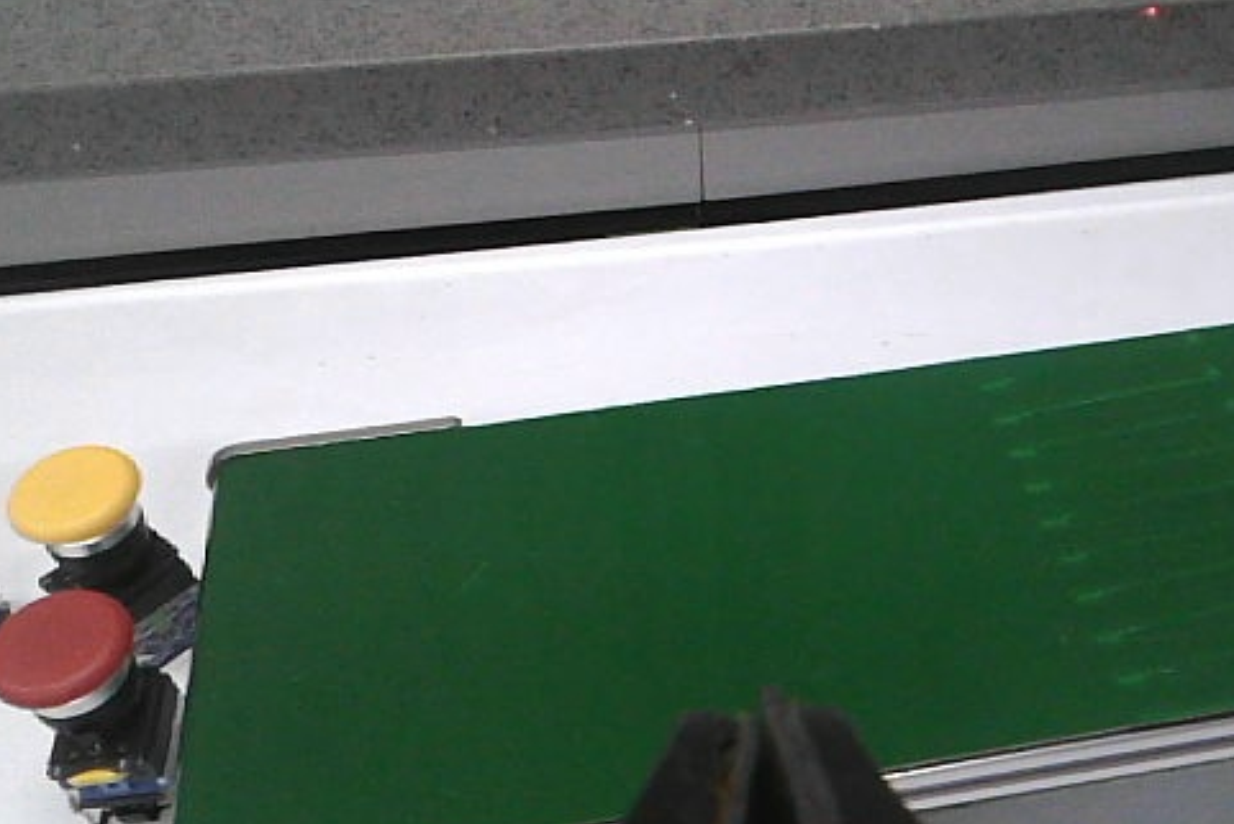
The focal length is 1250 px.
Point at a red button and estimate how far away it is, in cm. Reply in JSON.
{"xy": [67, 640], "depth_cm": 34.8}
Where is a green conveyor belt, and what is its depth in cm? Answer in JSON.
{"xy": [1001, 550], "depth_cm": 37.5}
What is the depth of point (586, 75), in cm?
52.6
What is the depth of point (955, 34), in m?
0.534
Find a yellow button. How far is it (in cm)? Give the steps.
Position in the image: (78, 491)
Edges: (11, 495), (137, 495)
Size in the image = 137 - 11 = 126 px
True size ≈ 3.7 cm
Depth = focal length * true size / size in the image = 1250 * 3.7 / 126 = 36.7 cm
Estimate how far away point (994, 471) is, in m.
0.395
